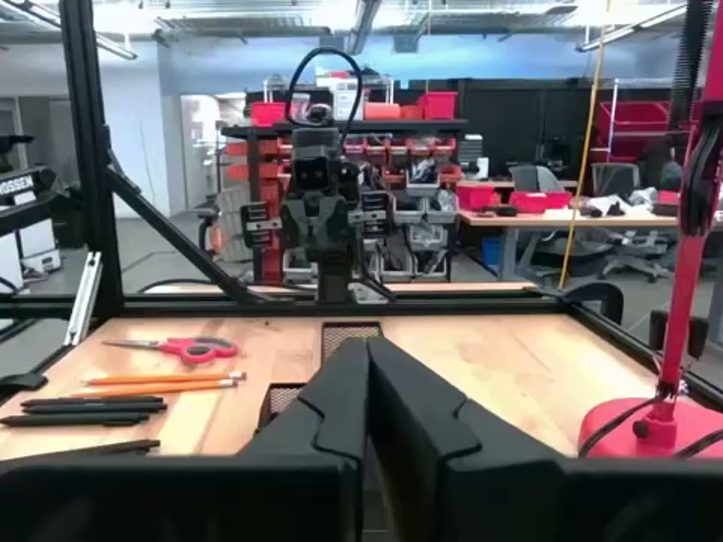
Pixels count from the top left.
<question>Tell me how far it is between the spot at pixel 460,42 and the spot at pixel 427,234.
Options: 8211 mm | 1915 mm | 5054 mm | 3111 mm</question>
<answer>3111 mm</answer>
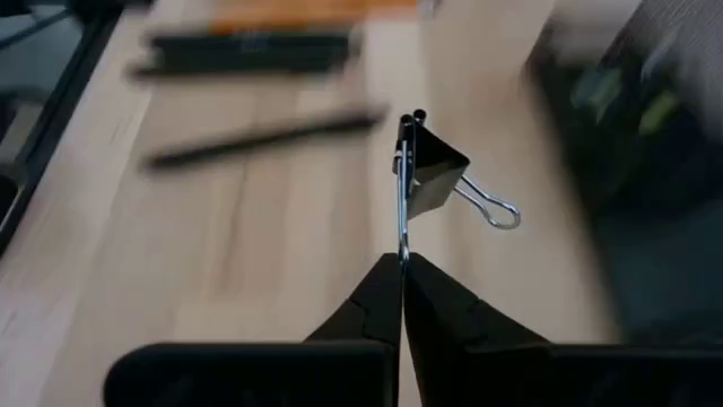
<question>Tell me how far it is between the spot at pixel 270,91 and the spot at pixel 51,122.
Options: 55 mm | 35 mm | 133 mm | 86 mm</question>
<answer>133 mm</answer>
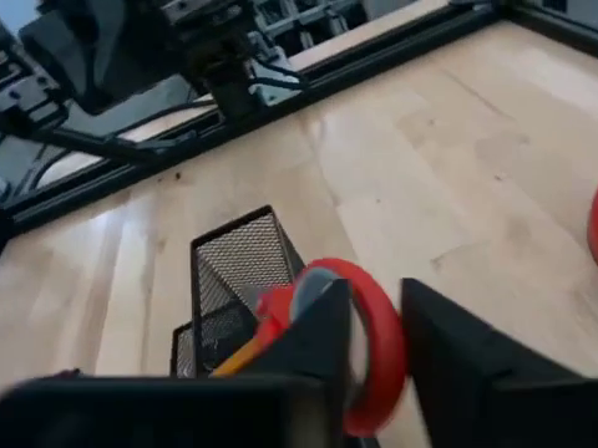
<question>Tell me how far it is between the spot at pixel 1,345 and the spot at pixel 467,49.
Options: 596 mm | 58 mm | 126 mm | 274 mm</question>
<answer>596 mm</answer>
